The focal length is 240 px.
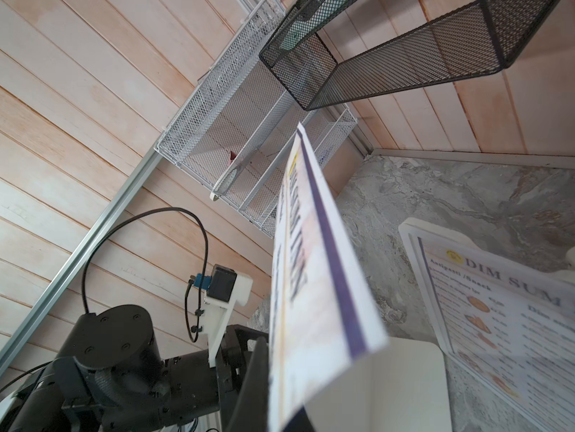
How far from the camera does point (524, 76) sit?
0.35m

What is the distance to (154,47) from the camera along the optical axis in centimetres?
47.8

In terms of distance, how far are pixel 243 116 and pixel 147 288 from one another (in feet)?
1.52

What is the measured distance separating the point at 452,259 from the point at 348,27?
437 mm

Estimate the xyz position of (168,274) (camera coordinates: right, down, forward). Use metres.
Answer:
(-0.309, 0.138, 0.597)

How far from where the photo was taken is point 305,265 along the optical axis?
0.259 feet

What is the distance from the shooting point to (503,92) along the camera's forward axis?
15.23 inches

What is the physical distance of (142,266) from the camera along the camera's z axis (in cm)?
56.8

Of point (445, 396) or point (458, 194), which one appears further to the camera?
point (458, 194)

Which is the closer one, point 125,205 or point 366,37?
point 366,37

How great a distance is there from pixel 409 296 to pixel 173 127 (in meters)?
0.49

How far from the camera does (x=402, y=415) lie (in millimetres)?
340

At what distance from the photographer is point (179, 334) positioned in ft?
2.13

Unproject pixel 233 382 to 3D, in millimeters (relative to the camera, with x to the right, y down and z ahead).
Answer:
(-54, 151, 234)

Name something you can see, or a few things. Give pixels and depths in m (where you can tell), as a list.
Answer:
- full stand (414, 240): 0.243 m
- held menu (312, 279)

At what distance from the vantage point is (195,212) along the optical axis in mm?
591

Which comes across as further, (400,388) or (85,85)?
(85,85)

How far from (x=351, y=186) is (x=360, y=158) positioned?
114mm
